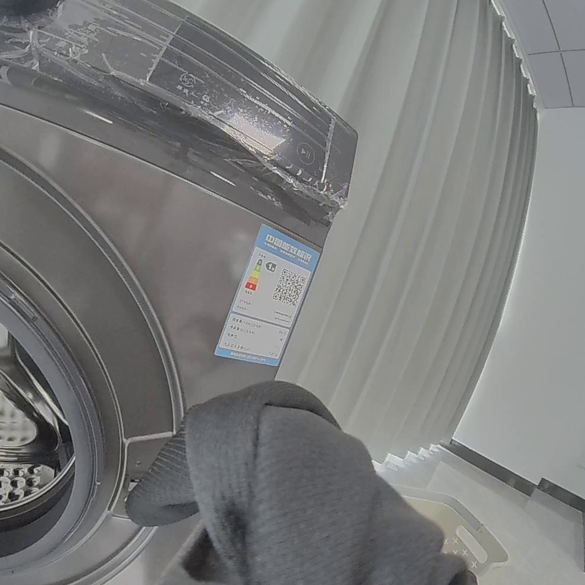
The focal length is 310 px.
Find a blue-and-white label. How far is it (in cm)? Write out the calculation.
Pixel: (279, 268)
Edge pixels: (246, 361), (291, 237)
Size in pixels = √((291 − 246)² + (361 − 237)²) = 132 px
Real size ≈ 11.0 cm
Depth = focal length × real size ÷ size in pixels = 310 × 11.0 ÷ 132 = 25.8 cm
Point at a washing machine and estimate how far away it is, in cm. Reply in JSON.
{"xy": [23, 215], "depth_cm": 15.5}
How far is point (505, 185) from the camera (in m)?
1.488
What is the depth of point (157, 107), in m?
0.167
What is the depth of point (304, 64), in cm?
71.1
